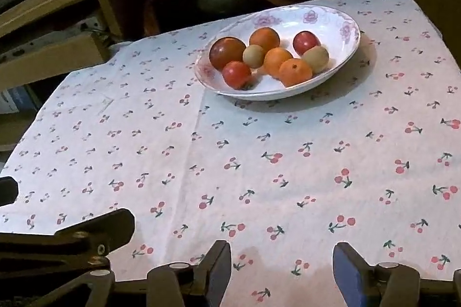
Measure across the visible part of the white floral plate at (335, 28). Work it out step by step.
Real size ≈ 18.1 cm
Edge pixels: (194, 72), (359, 35)
Size in the image = √((359 - 194)² + (72 - 35)²) = 169 px
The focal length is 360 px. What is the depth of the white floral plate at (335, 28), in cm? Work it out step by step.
Depth = focal length · real size / size in the image = 360 · 18.1 / 169 = 38.6 cm
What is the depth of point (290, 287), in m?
0.226
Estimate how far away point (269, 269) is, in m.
0.238
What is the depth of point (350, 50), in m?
0.353
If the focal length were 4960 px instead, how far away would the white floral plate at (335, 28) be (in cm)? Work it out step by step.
Depth = focal length · real size / size in the image = 4960 · 18.1 / 169 = 531.2 cm
